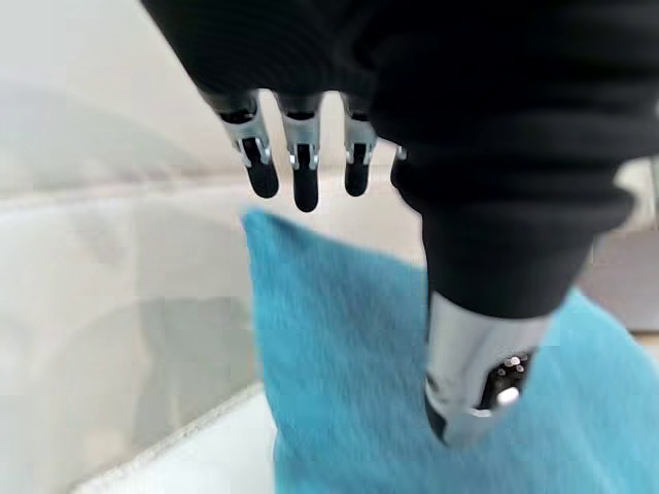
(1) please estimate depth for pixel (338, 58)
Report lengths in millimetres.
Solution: Approximately 66 mm.
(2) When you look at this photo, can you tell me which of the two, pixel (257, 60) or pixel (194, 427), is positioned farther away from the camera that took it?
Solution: Pixel (194, 427), I'd say.
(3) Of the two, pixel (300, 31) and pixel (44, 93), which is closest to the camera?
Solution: Closer: pixel (300, 31)
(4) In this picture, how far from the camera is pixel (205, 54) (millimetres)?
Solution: Approximately 72 mm.
